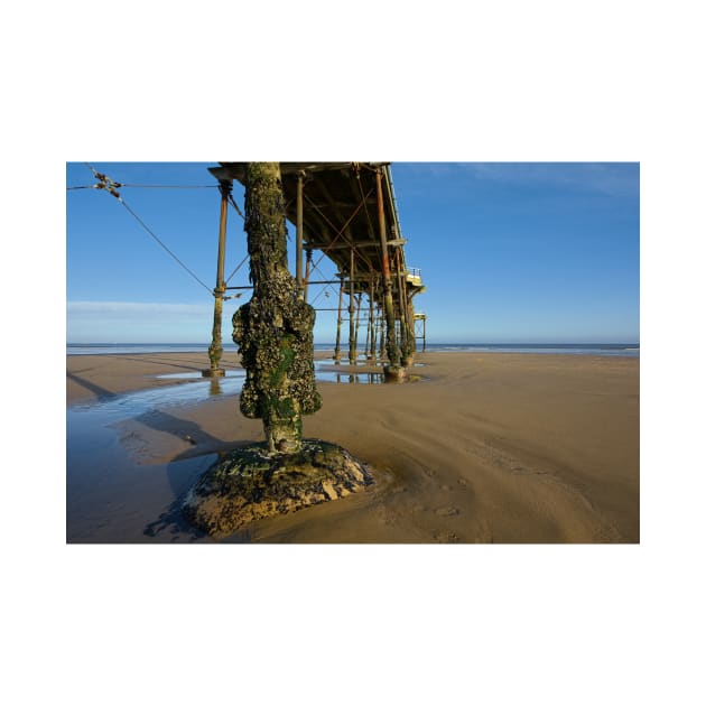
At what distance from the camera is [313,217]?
1262 cm

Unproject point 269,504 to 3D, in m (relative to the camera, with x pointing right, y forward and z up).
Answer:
(-0.59, 2.36, -1.07)

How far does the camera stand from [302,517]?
2305 millimetres

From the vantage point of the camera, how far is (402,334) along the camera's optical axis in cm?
1273

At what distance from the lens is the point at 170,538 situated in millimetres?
2246

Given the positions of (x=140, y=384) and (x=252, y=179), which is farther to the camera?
(x=140, y=384)

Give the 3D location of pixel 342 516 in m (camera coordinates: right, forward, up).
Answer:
(-0.07, 2.28, -1.12)

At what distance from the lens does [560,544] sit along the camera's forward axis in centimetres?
204

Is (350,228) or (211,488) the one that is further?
(350,228)

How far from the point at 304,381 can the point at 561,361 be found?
20.1 meters

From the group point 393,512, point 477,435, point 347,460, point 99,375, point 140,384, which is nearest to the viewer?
point 393,512

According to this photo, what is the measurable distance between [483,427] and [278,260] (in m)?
3.33

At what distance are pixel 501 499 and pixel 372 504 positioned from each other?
0.96 m

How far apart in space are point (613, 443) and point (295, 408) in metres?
3.45

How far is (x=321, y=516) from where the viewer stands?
7.54 ft

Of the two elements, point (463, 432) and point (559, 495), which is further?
point (463, 432)

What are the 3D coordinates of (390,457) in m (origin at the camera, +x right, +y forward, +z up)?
(0.39, 3.45, -1.08)

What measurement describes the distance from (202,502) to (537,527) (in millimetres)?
2316

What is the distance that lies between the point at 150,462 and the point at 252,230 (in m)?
2.78

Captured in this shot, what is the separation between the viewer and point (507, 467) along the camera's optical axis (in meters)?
3.05

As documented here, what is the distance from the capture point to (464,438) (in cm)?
393

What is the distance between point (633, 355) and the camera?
82.6ft

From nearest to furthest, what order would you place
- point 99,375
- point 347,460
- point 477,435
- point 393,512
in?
point 393,512 < point 347,460 < point 477,435 < point 99,375
